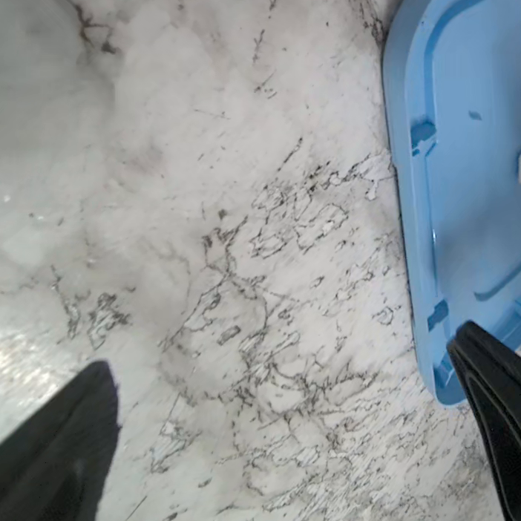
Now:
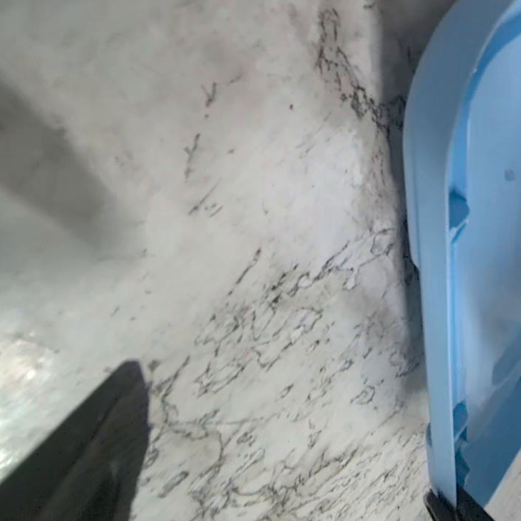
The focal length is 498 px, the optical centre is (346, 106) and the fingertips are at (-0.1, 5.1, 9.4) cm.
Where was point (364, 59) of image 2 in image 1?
out of view
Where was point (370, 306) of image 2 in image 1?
[388, 224]
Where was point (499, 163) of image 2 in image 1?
[464, 103]
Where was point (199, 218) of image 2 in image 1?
[260, 97]
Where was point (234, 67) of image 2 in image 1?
out of view
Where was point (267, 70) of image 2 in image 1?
out of view
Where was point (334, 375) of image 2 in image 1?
[357, 282]
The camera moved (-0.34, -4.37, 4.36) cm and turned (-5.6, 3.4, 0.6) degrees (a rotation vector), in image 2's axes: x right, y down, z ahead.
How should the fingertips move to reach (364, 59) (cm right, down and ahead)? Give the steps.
Match in image 1: out of view, so can't triangulate
Depth by eye ≈ 13.7 cm
Right of the camera = (x − centre x) × depth / focal length = (364 − 346) × 13.7 / 498 = 0.5 cm
Down from the camera = (y − centre y) × depth / focal length = (59 − 106) × 13.7 / 498 = -1.3 cm
Offset = (right, down, depth) − fingertips = (0.5, -1.3, 13.7) − (-0.1, 5.1, 9.4) = (0.6, -6.4, 4.3) cm
If I closed now, would that point be between the fingertips? no
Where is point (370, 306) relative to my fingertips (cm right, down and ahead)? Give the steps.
Match in image 1: (388, 224)
Lens distortion: small
Without the rotation = (388, 224) rotated by (5.6, -3.4, -0.6) degrees = (359, 173)
Disparity in y = 173 − 306 = -133 px
Pixels from centre = 173 − 106 = 67 px
Depth = (focal length × move down − pixels from centre × move ahead) / disparity = (498 × (-4.37) − 67 × 4.36) / (-133) = (-2176.26 − 292.12) / (-133) = -2468.38 / (-133) = 18.6 cm
Right of the camera ≈ 0.9 cm
Down from the camera ≈ 7.0 cm
Offset = (right, down, depth) − fingertips = (0.9, 7.0, 18.6) − (-0.1, 5.1, 9.4) = (1.0, 1.9, 9.2) cm
If I closed now, would that point be between the fingertips? no
